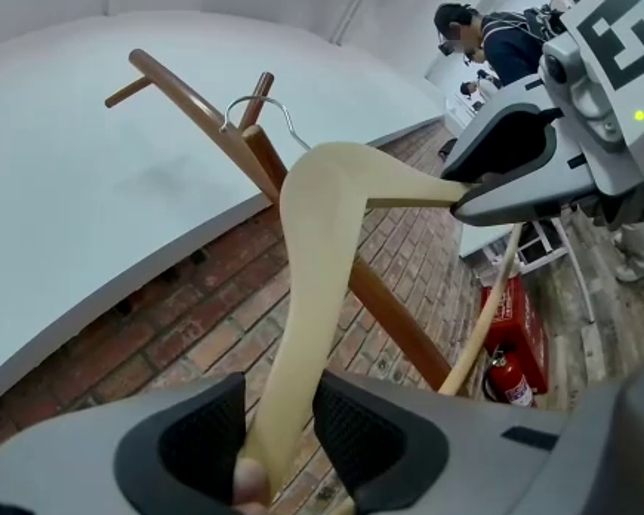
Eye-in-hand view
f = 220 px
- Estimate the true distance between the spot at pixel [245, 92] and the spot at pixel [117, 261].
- Roughly 641 mm
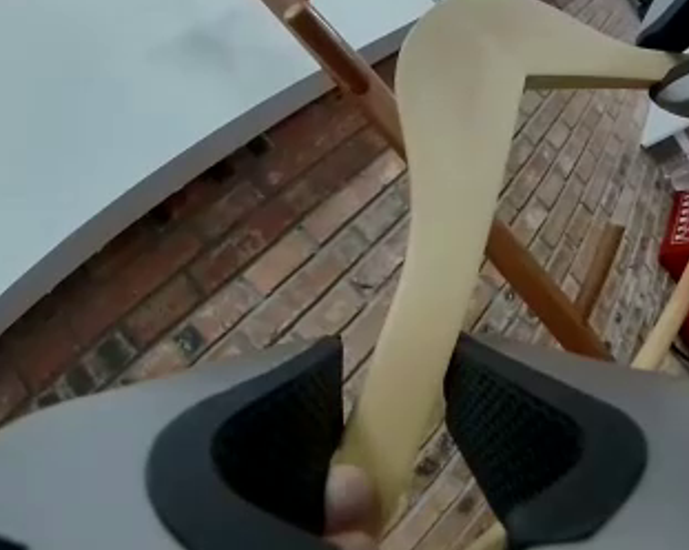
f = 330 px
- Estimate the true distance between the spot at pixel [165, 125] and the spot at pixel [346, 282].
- Roughly 346 mm
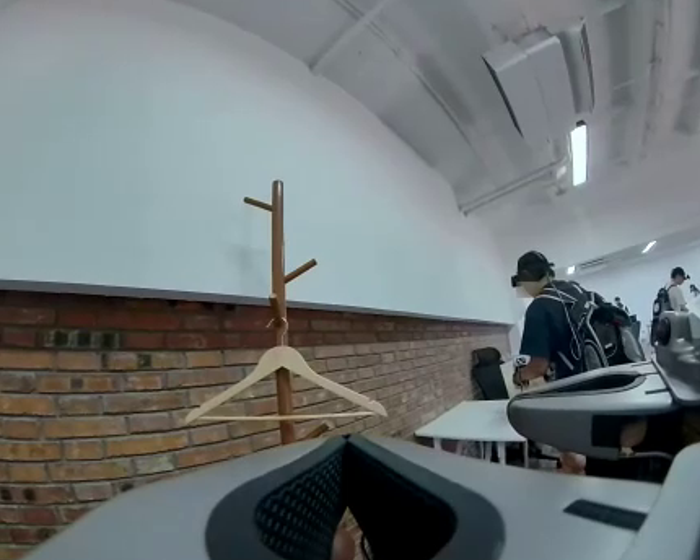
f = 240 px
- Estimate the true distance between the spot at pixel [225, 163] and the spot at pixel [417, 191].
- Roughly 1509 mm
